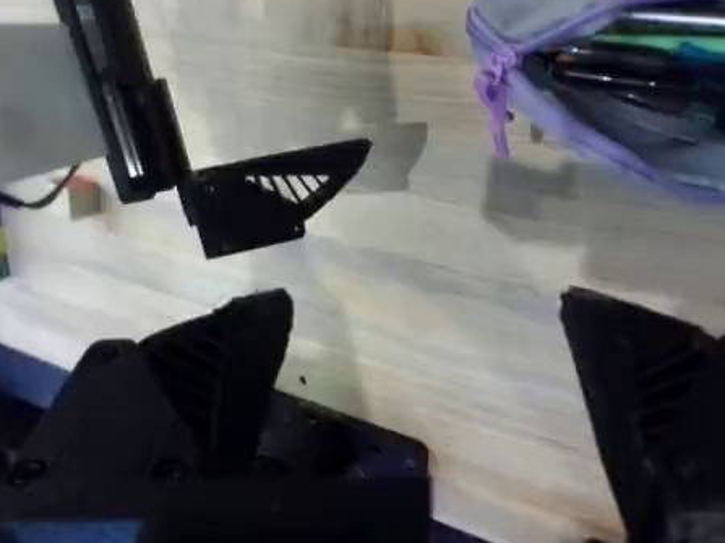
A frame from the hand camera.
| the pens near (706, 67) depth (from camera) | 256 mm |
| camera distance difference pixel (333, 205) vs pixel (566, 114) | 191 mm |
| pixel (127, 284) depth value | 590 mm |
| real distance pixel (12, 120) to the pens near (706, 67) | 286 mm |
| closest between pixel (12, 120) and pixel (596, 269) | pixel (12, 120) |
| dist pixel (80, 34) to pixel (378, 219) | 223 mm |
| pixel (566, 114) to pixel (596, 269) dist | 138 mm |
